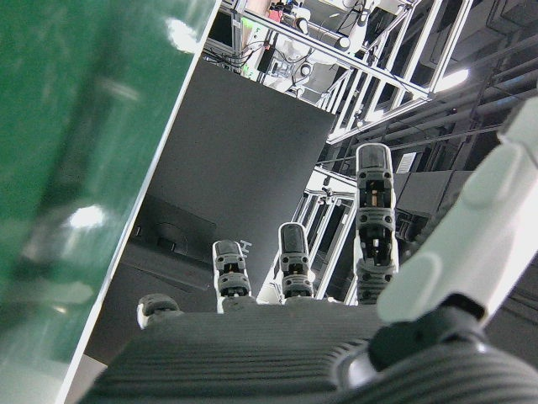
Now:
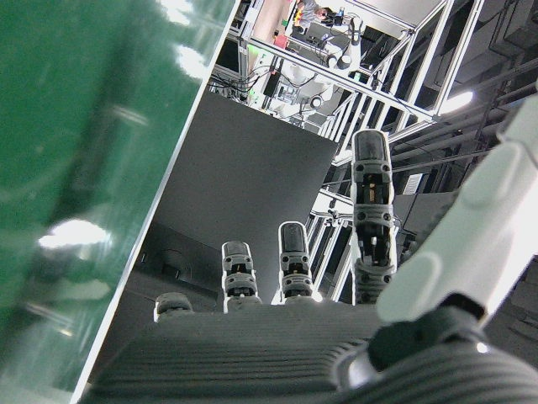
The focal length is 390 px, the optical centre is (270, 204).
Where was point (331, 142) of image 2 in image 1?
[327, 115]
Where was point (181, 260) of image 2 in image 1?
[176, 233]
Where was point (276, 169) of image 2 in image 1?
[271, 142]
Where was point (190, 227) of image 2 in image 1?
[184, 201]
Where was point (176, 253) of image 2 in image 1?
[170, 227]
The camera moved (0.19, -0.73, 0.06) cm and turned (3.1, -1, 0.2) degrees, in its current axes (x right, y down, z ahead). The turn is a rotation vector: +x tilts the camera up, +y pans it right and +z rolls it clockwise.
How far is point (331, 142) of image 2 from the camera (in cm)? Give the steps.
Match in image 1: (327, 115)
Lens distortion: small
With the camera's turn undone = (327, 115) rotated by (-3.1, 1, -0.2) degrees = (333, 137)
Disparity in y = 137 - 142 = -5 px, too small to triangulate
Depth ≈ 55.6 cm
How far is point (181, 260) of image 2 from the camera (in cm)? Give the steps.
Match in image 1: (176, 233)
Lens distortion: small
With the camera's turn undone = (176, 233) rotated by (-3.1, 1, -0.2) degrees = (183, 254)
Disparity in y = 254 - 260 = -6 px, too small to triangulate
Depth ≈ 60.4 cm
